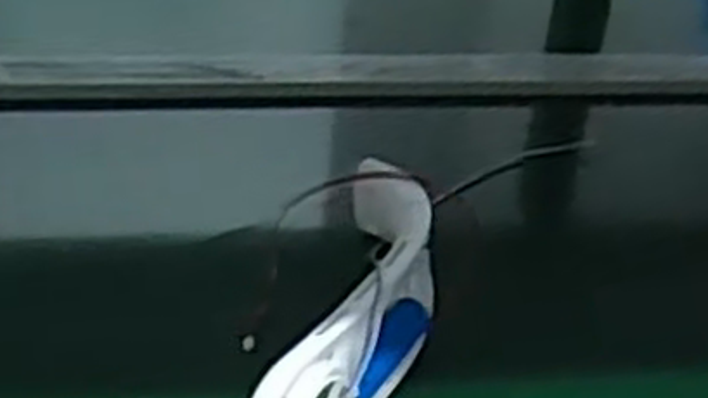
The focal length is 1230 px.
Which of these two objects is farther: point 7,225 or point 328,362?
point 7,225

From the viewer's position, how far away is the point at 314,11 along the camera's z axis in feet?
5.948

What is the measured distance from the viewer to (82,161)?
185.2 cm

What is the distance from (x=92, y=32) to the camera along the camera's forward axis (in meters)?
1.729

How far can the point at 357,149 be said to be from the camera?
72.65 inches

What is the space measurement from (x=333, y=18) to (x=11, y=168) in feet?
1.768

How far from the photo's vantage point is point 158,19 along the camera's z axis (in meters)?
1.749

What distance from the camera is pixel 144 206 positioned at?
6.205 ft

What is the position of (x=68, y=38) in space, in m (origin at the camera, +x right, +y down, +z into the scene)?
(-0.403, -0.225, 1.710)

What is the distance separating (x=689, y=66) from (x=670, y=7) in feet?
3.444

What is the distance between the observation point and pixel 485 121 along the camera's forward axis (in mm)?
1547

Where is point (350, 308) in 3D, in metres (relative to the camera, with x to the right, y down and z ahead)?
(-0.002, 0.045, 0.509)

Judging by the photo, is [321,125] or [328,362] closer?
[328,362]

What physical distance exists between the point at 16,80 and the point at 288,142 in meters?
1.130

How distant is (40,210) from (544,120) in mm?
852

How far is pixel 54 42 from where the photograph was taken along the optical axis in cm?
170.7

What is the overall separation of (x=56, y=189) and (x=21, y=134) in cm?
10.1

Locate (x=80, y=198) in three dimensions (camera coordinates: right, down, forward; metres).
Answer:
(-0.416, -0.001, 1.854)

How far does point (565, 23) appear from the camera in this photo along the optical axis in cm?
132.2

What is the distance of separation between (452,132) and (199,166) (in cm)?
43.8
